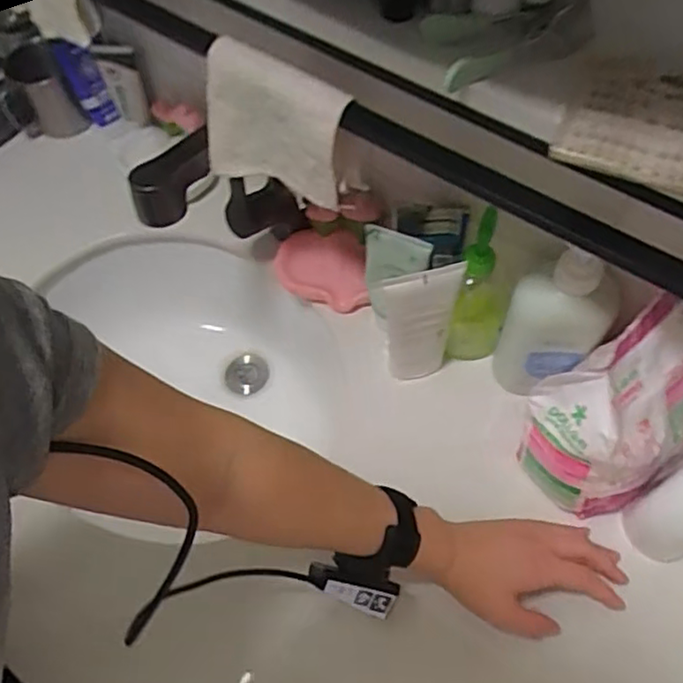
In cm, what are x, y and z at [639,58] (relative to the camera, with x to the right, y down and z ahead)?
(16.7, -15.9, 35.7)

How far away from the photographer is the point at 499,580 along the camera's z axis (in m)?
0.52

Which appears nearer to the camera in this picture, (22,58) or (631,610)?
(631,610)

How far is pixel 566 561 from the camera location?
1.730ft

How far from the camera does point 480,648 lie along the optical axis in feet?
1.78

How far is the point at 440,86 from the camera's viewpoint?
0.36 metres

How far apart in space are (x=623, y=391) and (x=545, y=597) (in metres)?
0.21

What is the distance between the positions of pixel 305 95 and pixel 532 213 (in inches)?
7.40

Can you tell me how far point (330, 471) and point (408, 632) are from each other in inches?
7.85

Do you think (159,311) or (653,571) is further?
(159,311)

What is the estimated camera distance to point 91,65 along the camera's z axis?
82.6 cm

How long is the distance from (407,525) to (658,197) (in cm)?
30.2

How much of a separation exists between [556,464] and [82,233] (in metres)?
0.74

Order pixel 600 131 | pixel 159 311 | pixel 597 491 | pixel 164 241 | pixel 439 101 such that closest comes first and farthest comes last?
pixel 600 131
pixel 439 101
pixel 597 491
pixel 164 241
pixel 159 311

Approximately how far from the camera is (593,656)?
0.55 meters

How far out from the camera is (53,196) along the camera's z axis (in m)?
0.93

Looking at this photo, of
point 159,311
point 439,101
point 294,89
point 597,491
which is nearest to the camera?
point 439,101

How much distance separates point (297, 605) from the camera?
22.23 inches

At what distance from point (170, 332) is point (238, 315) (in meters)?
0.12

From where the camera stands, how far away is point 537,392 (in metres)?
0.50

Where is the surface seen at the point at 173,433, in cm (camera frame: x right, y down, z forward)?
(-9.5, 5.2, 35.9)

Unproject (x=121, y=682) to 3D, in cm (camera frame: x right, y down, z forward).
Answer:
(-19.2, 29.7, 55.3)

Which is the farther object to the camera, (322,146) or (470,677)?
(470,677)
